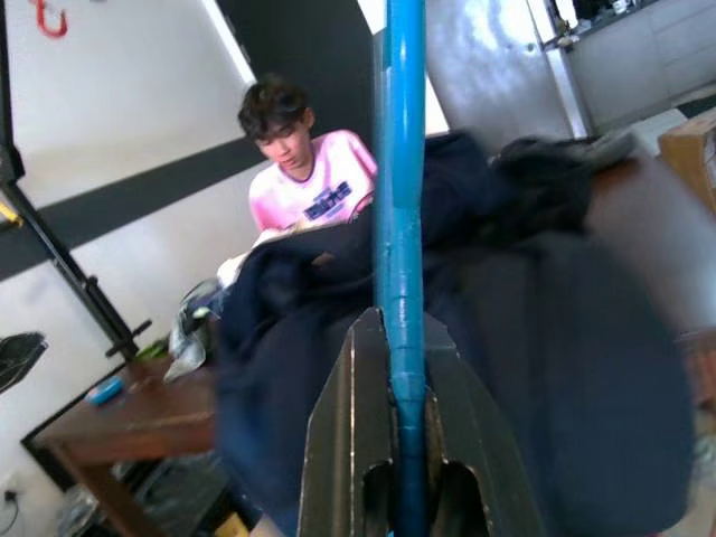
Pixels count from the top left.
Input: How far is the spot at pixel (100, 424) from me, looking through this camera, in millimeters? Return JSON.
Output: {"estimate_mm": 831}
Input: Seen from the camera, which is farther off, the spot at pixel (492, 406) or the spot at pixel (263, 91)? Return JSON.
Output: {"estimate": "spot at pixel (263, 91)"}
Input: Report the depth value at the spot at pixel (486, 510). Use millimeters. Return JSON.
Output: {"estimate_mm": 61}
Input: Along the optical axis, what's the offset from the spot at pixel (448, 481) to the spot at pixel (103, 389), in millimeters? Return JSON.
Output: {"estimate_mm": 835}
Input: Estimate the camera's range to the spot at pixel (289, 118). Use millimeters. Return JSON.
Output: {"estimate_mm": 1127}
